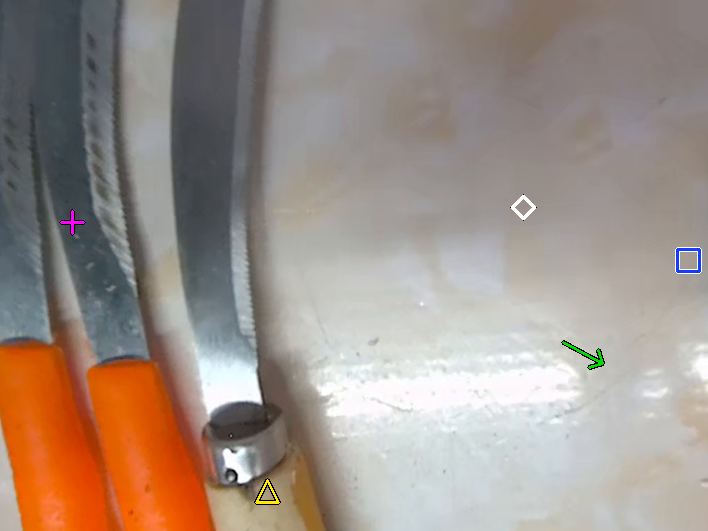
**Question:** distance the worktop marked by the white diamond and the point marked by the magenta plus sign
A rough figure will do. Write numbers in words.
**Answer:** Ninety-one millimetres

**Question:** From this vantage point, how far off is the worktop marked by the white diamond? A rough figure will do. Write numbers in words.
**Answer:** One hundred thirty-six millimetres

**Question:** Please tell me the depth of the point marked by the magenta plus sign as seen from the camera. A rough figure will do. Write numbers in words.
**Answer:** One hundred fifty-one millimetres

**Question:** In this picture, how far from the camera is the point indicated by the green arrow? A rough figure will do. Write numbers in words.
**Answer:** One hundred forty-one millimetres

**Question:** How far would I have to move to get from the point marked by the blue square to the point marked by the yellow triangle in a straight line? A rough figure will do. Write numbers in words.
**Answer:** Ninety-four millimetres

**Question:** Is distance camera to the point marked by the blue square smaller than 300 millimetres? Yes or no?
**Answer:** Yes

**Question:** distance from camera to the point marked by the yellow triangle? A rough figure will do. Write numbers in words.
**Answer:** One hundred forty-six millimetres

